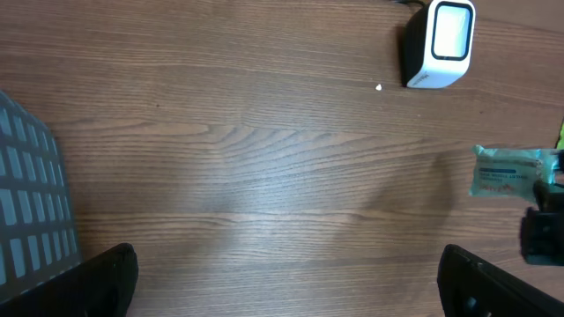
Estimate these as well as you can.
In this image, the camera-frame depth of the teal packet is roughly 37.2 cm.
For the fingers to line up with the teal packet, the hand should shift 29.7 cm to the right.
